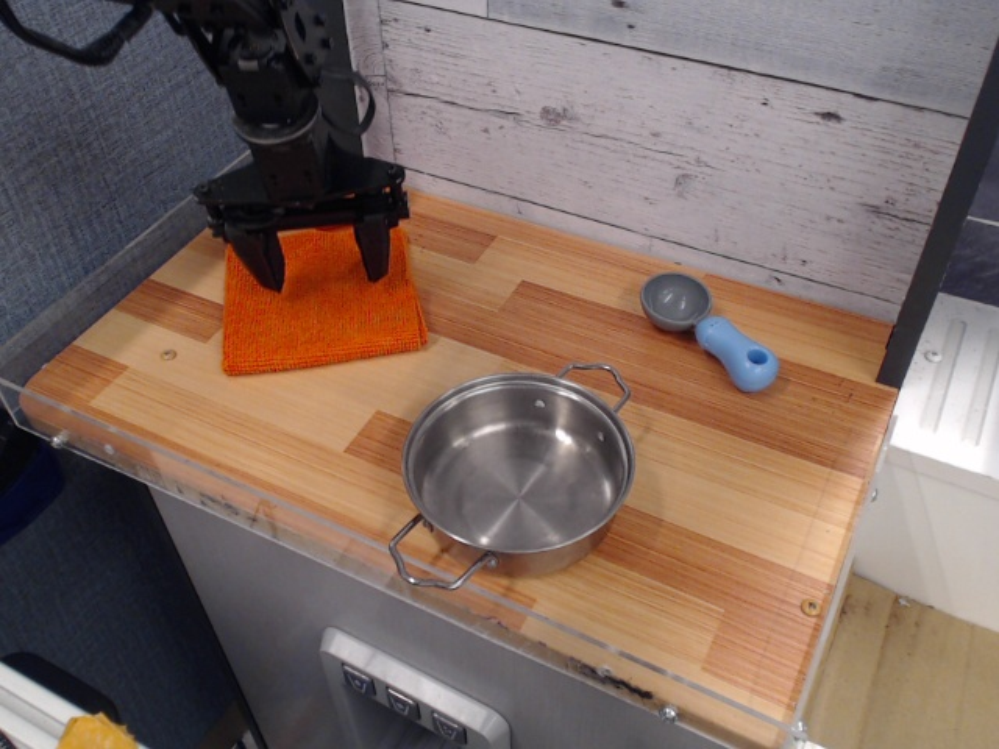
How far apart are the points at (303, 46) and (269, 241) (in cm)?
13.4
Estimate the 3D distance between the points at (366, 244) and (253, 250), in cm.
5.7
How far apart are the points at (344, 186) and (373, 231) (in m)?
0.03
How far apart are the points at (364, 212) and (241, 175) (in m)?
0.06
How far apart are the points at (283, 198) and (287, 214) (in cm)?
2.0
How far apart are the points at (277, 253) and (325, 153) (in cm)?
7.6
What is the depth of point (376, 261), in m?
0.49
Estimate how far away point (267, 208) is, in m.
0.48
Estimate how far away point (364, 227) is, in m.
0.47
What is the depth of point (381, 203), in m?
0.47
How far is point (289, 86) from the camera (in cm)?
40.1
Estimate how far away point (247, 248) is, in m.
0.48
